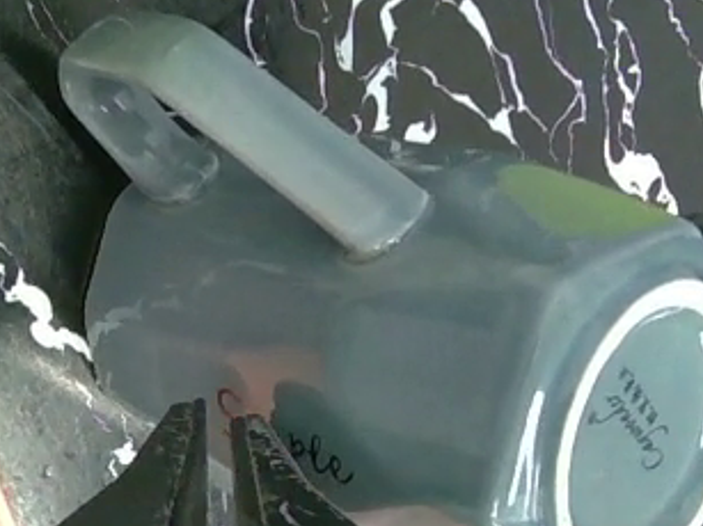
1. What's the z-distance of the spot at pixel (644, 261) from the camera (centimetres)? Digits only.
13.0
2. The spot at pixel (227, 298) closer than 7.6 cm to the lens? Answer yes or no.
No
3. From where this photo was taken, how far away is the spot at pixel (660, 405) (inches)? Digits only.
5.5
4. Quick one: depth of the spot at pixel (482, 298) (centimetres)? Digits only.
12.7
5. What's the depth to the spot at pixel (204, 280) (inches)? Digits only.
6.4
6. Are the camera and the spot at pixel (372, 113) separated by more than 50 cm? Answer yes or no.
No
